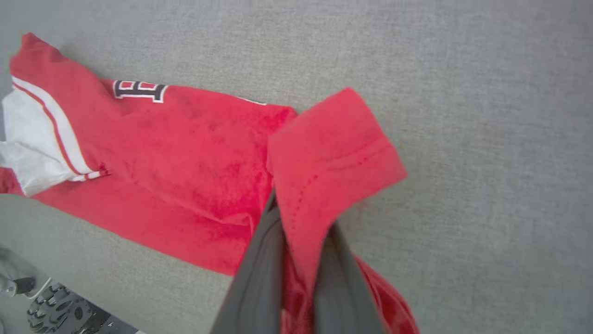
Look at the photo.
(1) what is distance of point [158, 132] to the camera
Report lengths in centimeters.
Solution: 18 centimeters
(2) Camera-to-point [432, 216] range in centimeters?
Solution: 14 centimeters
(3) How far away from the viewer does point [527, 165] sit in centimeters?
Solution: 13 centimeters
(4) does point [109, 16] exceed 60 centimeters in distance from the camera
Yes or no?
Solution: no
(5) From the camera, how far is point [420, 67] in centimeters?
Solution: 15 centimeters
